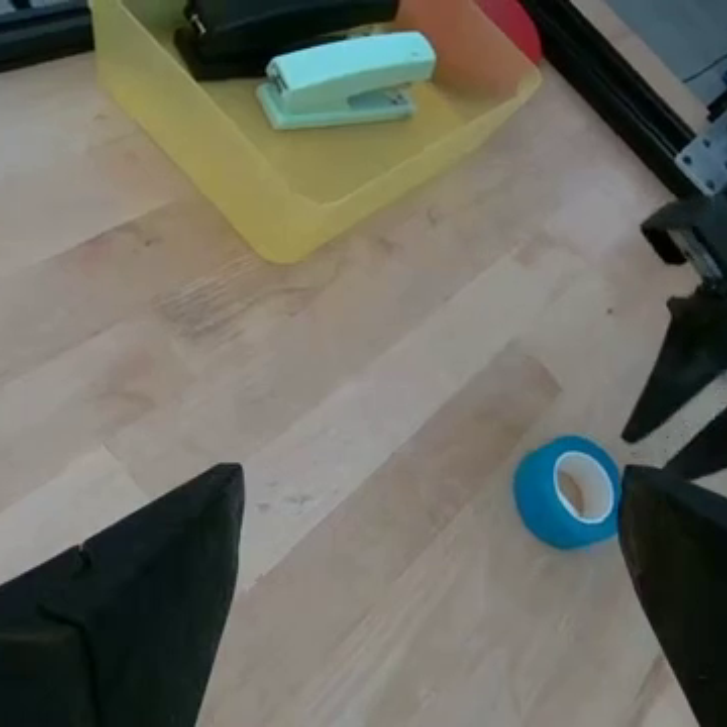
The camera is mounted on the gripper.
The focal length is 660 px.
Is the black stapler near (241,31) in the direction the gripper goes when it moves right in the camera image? No.
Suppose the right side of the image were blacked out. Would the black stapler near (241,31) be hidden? No.
